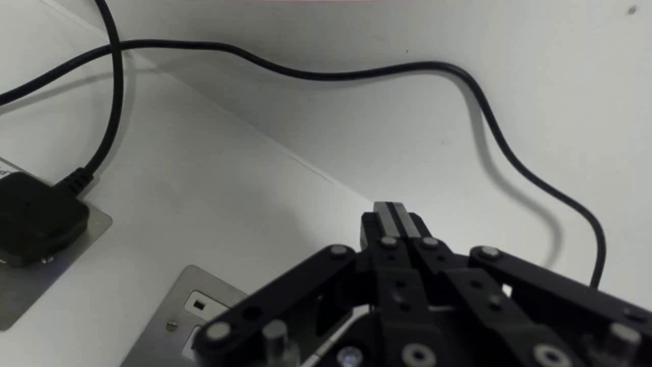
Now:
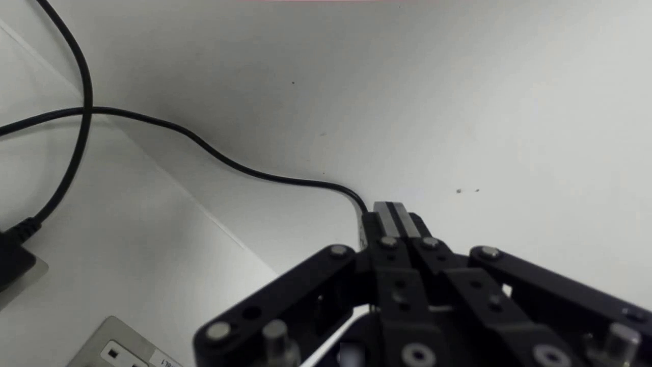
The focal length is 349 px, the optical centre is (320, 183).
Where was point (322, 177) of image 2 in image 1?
[406, 56]
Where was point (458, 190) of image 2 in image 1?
[631, 9]
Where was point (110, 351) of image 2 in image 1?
[195, 303]
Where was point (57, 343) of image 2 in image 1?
[135, 298]
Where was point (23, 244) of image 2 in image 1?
[78, 197]
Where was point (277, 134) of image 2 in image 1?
[335, 13]
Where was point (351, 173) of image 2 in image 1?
[447, 37]
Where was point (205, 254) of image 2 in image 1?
[286, 190]
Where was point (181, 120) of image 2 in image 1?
[220, 35]
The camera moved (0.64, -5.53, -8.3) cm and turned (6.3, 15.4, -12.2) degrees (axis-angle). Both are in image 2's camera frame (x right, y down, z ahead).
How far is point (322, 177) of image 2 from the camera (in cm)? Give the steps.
In image 1: (406, 56)
Lens distortion: small
Without the rotation = (406, 56) rotated by (-6.3, -15.4, 12.2) degrees = (329, 111)
Disparity in y = 111 - 177 = -66 px
Pixels from centre = 111 - 183 = -72 px
Depth = (focal length * move down - pixels from centre * move ahead) / disparity = (349 * (-5.53) - (-72) * (-8.3)) / (-66) = (-1929.97 - 597.6) / (-66) = -2527.57 / (-66) = 38.3 cm
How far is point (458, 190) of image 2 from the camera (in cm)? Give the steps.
In image 1: (631, 9)
Lens distortion: small
Without the rotation = (631, 9) rotated by (-6.3, -15.4, 12.2) degrees = (505, 125)
Disparity in y = 125 - 190 = -65 px
Pixels from centre = 125 - 183 = -58 px
Depth = (focal length * move down - pixels from centre * move ahead) / disparity = (349 * (-5.53) - (-58) * (-8.3)) / (-65) = (-1929.97 - 481.4) / (-65) = -2411.37 / (-65) = 37.1 cm
